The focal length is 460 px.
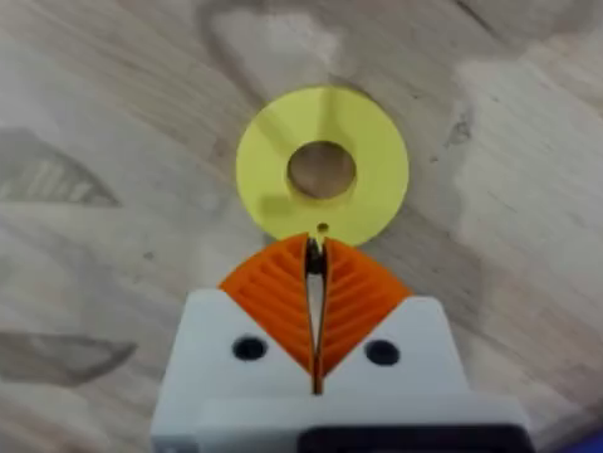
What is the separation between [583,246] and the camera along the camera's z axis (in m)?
0.259

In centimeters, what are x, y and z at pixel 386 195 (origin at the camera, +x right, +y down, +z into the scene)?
(4.3, -1.6, 23.4)

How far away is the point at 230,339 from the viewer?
0.145m

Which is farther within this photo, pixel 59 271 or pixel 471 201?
pixel 59 271

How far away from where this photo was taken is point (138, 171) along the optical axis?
0.252 m

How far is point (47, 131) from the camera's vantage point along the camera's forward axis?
0.799 ft

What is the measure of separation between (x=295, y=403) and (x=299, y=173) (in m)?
0.152

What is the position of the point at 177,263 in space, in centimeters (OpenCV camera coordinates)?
(-7.5, 2.2, 27.7)

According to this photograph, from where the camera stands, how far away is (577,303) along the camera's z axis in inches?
10.87

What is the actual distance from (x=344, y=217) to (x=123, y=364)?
0.190m

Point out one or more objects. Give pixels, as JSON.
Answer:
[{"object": "yellow ring", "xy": [322, 170]}]

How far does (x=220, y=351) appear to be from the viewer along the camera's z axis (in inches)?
5.49

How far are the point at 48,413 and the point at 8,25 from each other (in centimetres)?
26.7

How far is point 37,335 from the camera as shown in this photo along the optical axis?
0.308 metres

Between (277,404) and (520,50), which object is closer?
(277,404)

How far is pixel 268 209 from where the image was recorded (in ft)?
0.789

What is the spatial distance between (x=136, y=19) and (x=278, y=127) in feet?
0.276

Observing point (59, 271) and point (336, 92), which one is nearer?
point (336, 92)
